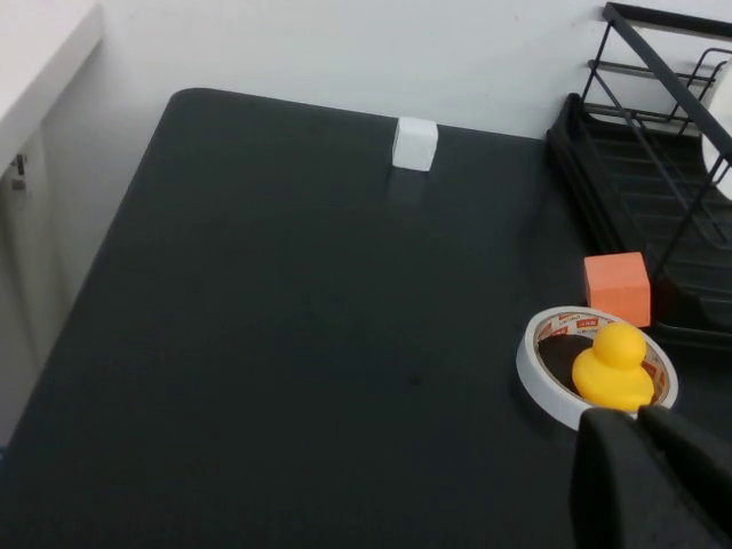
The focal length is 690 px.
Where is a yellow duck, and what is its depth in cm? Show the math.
Location: (618, 364)
Edge pixels: (572, 377), (640, 364)
Size in pixels = √((640 − 572)² + (377 − 364)²) = 69 px
Real size ≈ 4.2 cm
Distance = focal length × real size ÷ size in pixels = 690 × 4.2 ÷ 69 = 42.0 cm
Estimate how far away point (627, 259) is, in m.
0.500
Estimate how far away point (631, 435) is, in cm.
9.8
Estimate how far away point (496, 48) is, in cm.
68.5
